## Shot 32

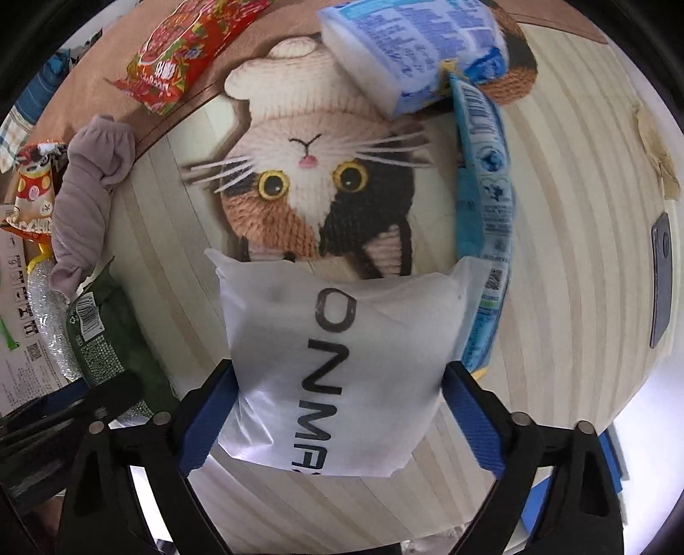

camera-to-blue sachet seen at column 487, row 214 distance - 10.3 centimeters
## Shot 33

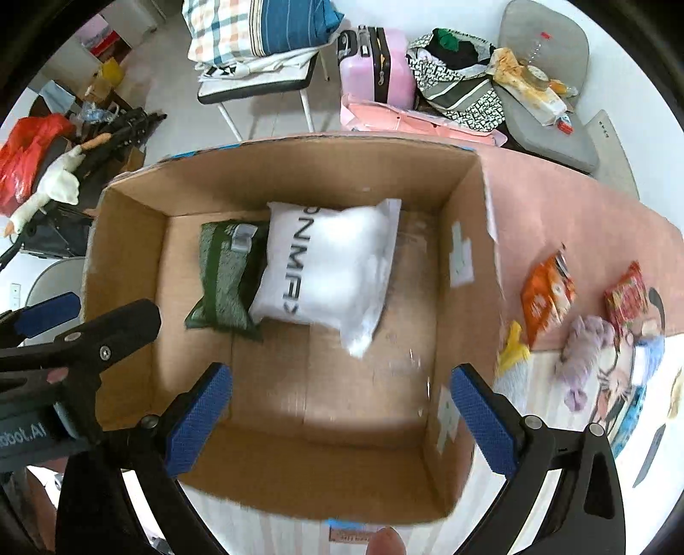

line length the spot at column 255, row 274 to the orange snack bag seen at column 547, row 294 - 27.7 centimeters
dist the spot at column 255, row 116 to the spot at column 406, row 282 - 134.0 centimeters
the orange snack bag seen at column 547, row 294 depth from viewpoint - 19.3 centimeters
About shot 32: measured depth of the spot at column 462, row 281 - 10.0 centimeters
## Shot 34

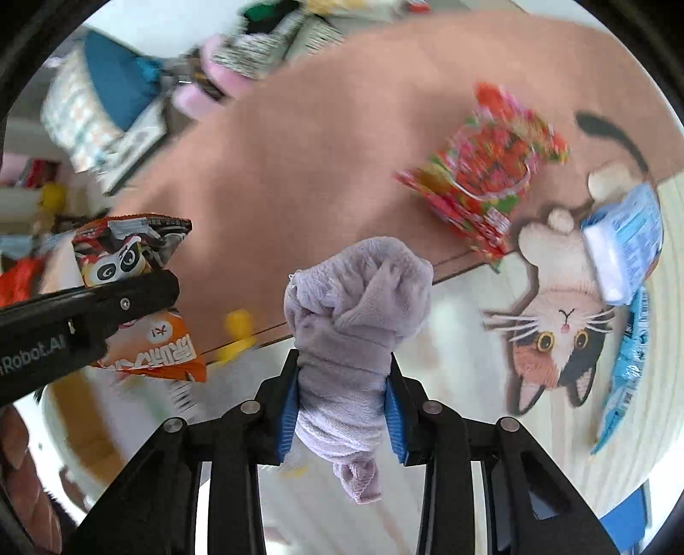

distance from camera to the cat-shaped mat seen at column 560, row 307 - 14.7 centimeters
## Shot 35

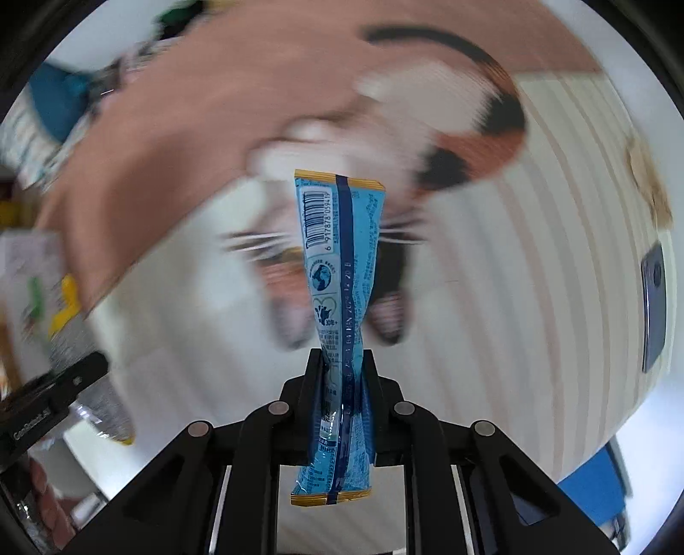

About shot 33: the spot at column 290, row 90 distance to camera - 67.1 centimeters
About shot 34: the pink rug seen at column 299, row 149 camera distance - 18.6 centimeters
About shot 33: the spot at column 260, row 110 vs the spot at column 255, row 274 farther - the spot at column 260, row 110
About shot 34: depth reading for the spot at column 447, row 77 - 15.1 centimeters
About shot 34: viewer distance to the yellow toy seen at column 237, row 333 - 20.4 centimeters
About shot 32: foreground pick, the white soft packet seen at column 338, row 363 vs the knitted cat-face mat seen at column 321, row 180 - the white soft packet
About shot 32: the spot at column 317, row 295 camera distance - 8.9 centimeters
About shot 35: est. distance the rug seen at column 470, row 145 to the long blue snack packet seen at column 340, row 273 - 15.2 centimeters
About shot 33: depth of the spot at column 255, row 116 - 110.4 centimeters
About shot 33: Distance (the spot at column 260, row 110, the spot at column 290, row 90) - 58.2 centimeters
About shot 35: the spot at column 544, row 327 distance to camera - 16.6 centimeters
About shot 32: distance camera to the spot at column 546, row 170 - 11.6 centimeters
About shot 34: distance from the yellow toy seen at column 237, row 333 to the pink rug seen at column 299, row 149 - 15.7 centimeters
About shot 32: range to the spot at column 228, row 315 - 9.2 centimeters
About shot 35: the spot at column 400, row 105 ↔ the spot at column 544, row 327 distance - 20.8 centimeters
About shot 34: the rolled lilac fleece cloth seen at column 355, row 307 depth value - 9.9 centimeters
